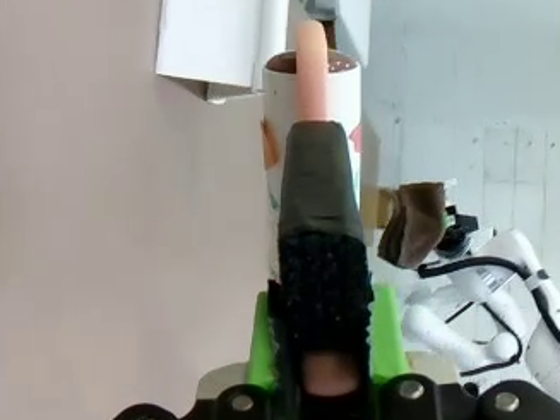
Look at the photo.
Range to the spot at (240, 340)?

about 78 cm

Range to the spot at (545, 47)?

about 417 cm

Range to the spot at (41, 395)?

about 37 cm

